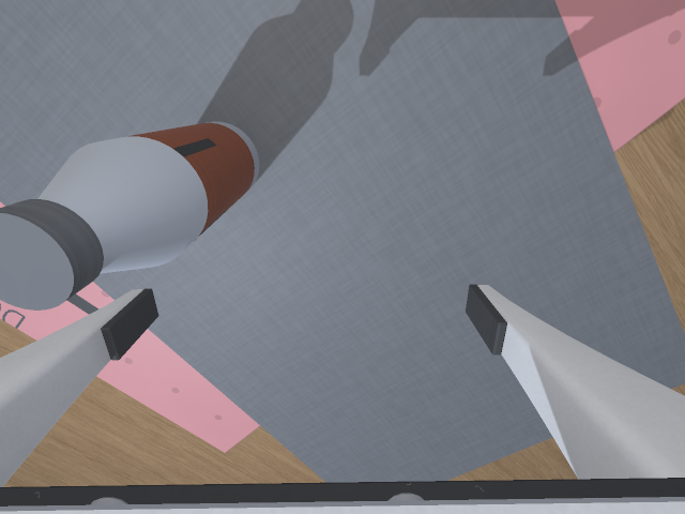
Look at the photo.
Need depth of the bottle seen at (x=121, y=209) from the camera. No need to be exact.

Approximately 12 centimeters

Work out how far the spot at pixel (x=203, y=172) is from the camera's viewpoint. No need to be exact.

Approximately 16 centimeters

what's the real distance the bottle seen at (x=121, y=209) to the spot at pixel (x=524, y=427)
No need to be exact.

Approximately 41 centimeters

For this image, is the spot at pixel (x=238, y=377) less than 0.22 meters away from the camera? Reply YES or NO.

NO

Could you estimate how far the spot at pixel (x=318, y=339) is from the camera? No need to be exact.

Approximately 32 centimeters

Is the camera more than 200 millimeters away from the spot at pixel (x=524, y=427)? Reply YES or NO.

YES

